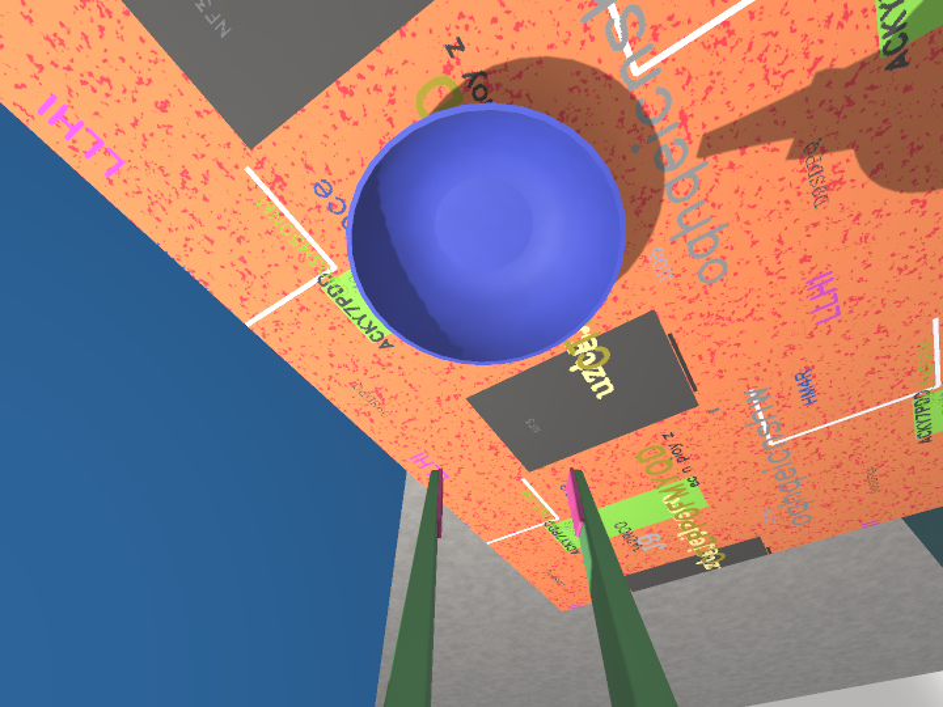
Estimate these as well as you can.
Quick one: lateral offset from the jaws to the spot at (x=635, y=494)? Right: 15.8 centimeters.
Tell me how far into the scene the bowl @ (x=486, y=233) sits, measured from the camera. 30.4 centimeters.
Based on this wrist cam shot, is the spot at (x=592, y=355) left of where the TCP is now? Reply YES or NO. NO.
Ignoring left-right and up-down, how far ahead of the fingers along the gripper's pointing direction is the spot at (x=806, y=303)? 19.6 centimeters.
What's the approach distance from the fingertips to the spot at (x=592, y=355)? 19.7 centimeters.
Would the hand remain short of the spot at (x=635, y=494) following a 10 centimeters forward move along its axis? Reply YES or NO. YES.
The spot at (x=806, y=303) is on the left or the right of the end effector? Right.
